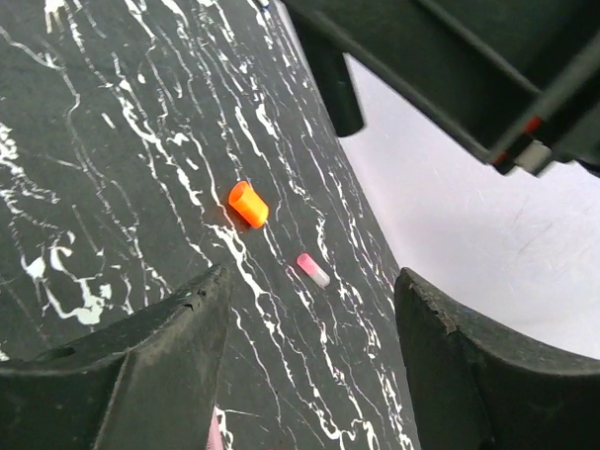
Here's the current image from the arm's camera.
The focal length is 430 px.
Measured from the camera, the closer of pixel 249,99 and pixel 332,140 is pixel 249,99.
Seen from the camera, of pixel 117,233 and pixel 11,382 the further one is pixel 117,233.
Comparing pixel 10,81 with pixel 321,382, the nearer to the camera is pixel 10,81.
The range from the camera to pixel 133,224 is 0.246m.
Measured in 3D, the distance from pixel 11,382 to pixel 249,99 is 0.429m.
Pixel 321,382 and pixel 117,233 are 0.207m apart.
